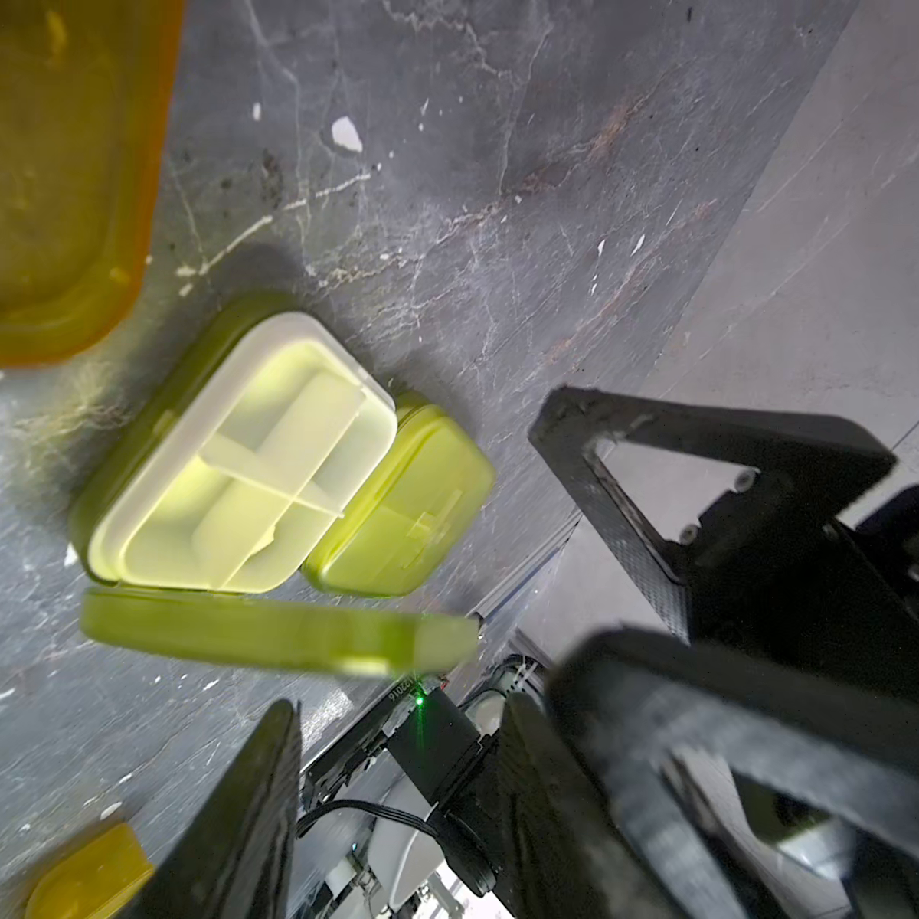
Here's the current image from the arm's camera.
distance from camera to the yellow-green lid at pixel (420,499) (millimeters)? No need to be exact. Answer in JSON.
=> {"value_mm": 180}
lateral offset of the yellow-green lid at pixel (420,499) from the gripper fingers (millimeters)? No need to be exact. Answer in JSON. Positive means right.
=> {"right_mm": 7}
